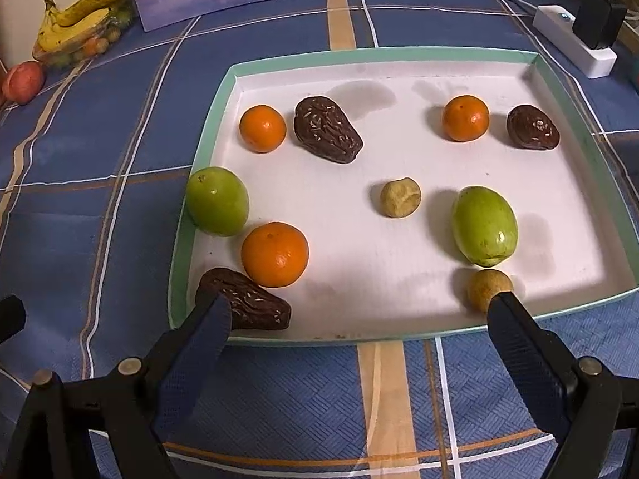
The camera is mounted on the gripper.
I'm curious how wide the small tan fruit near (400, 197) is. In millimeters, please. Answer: 25 mm
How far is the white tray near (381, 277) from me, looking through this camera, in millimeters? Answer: 199 mm
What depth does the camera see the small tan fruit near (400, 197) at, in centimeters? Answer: 20.4 cm
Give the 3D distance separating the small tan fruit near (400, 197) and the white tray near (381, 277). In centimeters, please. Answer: 4.9 cm
